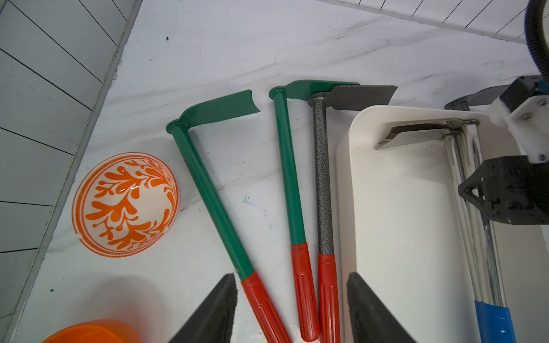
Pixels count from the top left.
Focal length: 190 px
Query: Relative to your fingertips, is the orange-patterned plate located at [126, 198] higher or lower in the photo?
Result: Higher
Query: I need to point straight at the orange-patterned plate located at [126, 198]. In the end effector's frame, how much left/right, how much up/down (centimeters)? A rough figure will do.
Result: Left 21cm, then down 6cm
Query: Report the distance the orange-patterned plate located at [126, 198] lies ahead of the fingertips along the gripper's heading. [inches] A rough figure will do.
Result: 6in
